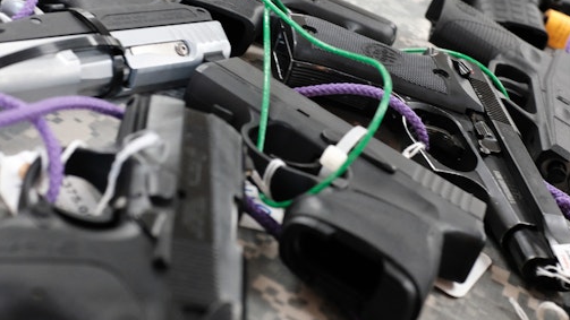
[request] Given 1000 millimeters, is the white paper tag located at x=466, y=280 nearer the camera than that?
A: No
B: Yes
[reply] B
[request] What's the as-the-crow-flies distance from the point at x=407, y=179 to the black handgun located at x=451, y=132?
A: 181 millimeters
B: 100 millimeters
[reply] B
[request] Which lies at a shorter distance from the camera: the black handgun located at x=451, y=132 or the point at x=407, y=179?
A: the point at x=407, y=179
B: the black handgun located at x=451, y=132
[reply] A
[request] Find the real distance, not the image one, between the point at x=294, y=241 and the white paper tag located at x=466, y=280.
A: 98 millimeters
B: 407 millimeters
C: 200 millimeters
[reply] A
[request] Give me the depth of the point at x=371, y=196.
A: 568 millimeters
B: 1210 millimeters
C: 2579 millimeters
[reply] A
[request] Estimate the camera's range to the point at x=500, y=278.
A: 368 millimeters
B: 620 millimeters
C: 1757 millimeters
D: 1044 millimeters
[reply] B
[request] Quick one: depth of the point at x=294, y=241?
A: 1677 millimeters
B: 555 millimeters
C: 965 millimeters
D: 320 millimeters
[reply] B
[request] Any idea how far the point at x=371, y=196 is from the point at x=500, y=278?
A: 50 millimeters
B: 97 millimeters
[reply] B
